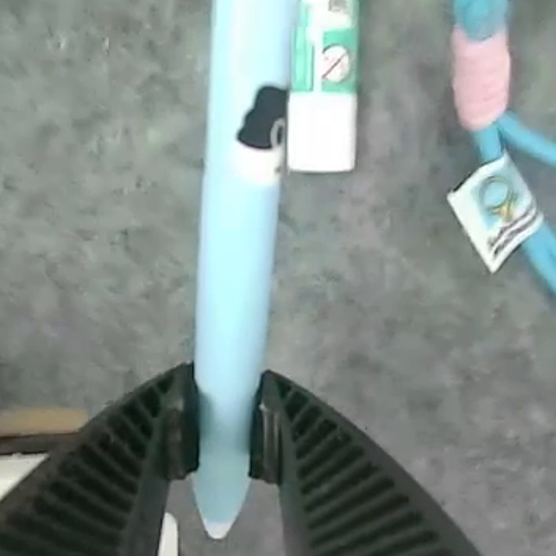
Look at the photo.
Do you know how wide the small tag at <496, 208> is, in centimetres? Probably around 2.4 cm.
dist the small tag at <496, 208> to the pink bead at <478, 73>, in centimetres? The distance is about 4.5 cm.
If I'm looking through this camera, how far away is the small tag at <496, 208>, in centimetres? 22.7 cm, roughly.
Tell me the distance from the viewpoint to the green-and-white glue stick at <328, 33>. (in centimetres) Approximately 20.0 cm.
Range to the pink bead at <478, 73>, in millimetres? Around 205 mm.
